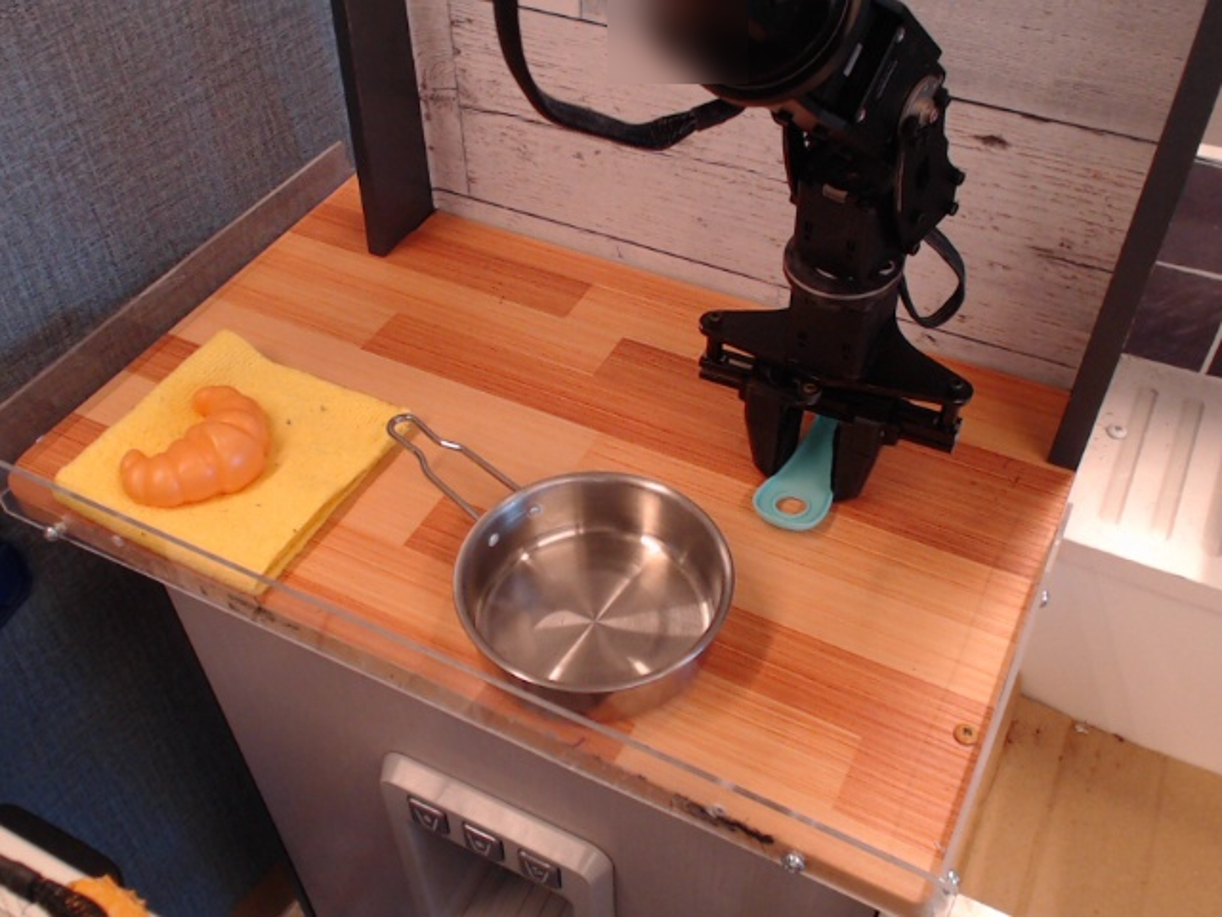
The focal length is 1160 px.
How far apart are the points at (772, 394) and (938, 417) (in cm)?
6.1
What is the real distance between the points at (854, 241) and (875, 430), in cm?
8.2
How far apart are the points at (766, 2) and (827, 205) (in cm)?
11.9
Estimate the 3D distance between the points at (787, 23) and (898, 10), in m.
0.052
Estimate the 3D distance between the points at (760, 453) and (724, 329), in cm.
5.7
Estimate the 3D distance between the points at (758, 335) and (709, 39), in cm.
17.2
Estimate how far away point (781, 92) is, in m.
0.279
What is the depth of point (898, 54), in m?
0.314
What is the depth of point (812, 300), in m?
0.400
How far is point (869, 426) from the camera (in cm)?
42.6
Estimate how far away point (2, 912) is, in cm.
26.4
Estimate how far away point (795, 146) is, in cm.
37.2
